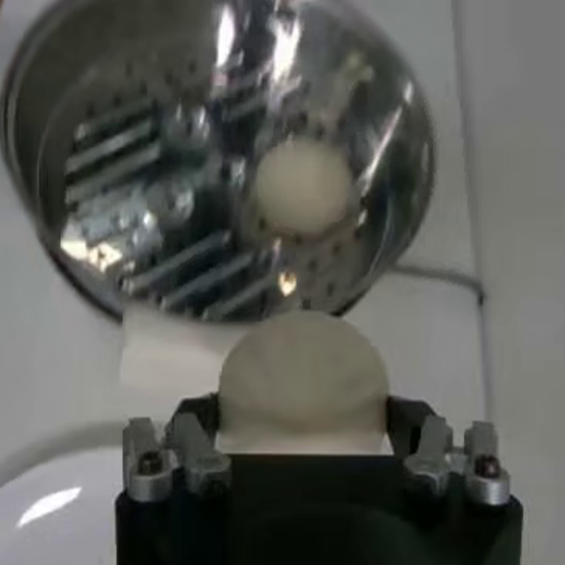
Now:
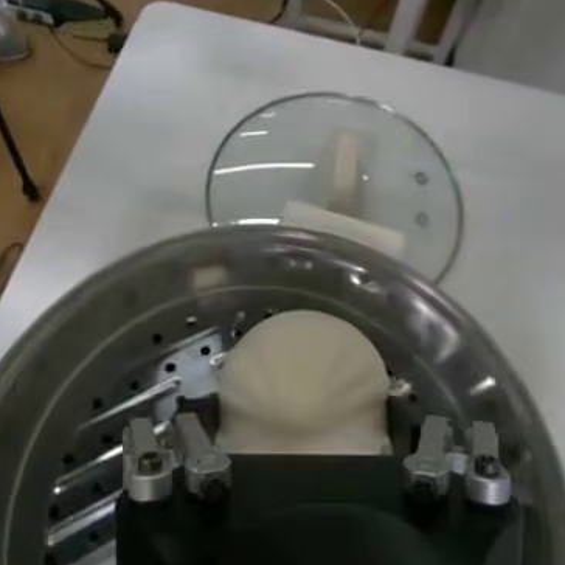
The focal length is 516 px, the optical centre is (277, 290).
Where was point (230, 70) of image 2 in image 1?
out of view
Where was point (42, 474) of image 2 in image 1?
[55, 153]
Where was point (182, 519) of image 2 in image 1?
on the gripper
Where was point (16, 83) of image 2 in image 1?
out of view
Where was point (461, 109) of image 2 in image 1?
out of view
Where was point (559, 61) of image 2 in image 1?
out of view
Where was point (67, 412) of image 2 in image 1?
[66, 114]
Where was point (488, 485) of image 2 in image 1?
on the gripper
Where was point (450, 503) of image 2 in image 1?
on the gripper
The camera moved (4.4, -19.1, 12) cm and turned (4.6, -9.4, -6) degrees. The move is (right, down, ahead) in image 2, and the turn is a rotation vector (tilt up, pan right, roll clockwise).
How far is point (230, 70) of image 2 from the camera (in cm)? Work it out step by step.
Match in image 1: out of view, so can't triangulate
Depth by eye: about 62.4 cm
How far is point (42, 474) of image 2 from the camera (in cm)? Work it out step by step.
Match in image 1: (55, 153)
Lens distortion: small
With the camera's turn undone = (55, 153) rotated by (-4.6, 9.4, 6) degrees = (165, 186)
Disparity in y = 186 - 474 = -288 px
Pixels from centre = 186 - 290 = -104 px
Depth = (focal length * move down - pixels from centre * move ahead) / disparity = (516 * (-19.1) - (-104) * 12) / (-288) = (-9855.6 - (-1248)) / (-288) = -8607.6 / (-288) = 29.9 cm
